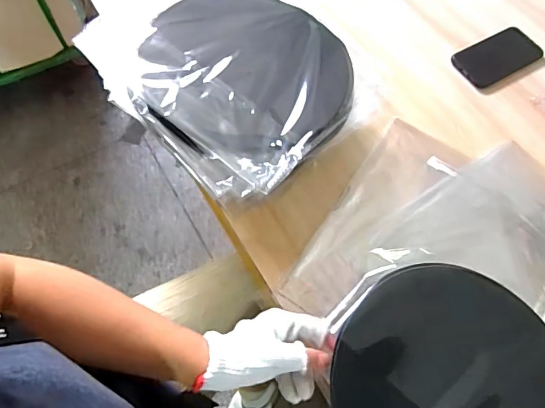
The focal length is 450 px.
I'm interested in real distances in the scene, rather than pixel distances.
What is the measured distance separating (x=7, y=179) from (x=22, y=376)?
144.9 cm

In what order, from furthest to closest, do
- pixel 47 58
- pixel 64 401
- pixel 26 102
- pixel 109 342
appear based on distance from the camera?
pixel 26 102
pixel 47 58
pixel 109 342
pixel 64 401

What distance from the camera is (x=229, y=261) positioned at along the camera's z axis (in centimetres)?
64.9

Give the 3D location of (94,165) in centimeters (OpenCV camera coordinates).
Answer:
(-61.2, -13.2, 154.4)

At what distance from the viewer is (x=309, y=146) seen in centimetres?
48.0

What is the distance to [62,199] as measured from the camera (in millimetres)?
1421

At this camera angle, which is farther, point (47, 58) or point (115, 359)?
point (47, 58)

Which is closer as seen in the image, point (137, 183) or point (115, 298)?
point (115, 298)

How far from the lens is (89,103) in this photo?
1624 mm

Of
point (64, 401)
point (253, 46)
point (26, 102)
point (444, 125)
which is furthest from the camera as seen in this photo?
point (26, 102)

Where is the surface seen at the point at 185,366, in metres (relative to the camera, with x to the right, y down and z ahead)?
(-0.079, 0.148, 0.410)

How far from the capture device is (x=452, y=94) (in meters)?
0.691

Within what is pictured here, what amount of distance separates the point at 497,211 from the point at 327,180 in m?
0.231

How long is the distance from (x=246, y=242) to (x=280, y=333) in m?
0.151

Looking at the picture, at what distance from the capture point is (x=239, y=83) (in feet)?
1.682

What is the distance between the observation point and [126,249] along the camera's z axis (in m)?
1.372

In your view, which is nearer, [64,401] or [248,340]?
[64,401]

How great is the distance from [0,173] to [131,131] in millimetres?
449

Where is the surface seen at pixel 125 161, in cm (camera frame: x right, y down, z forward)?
(-50.8, -14.6, 155.3)

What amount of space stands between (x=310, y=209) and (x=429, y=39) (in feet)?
1.190

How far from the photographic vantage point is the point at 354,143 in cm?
62.7

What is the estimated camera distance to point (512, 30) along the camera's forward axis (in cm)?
74.5

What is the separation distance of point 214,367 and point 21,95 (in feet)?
5.222
